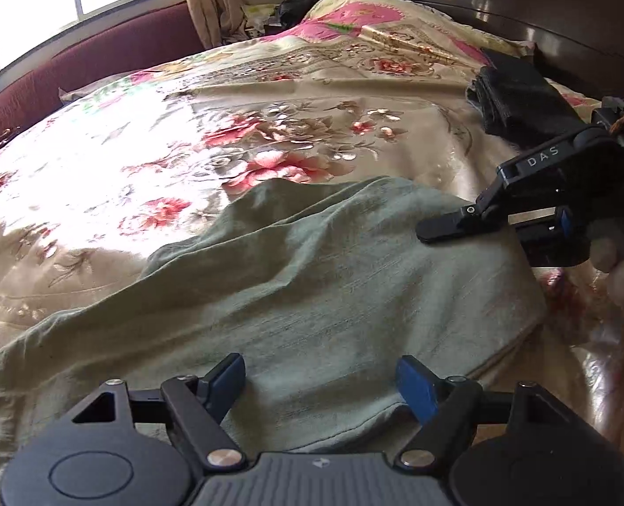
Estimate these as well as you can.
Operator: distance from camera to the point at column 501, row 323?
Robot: 5.9 inches
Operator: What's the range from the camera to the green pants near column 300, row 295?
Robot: 7.1 inches
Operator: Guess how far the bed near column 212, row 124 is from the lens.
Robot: 18.1 inches
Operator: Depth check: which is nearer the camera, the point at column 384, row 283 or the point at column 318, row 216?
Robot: the point at column 384, row 283
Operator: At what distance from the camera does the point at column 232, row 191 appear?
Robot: 12.4 inches
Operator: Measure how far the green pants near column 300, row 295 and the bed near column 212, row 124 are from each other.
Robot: 15.1 inches
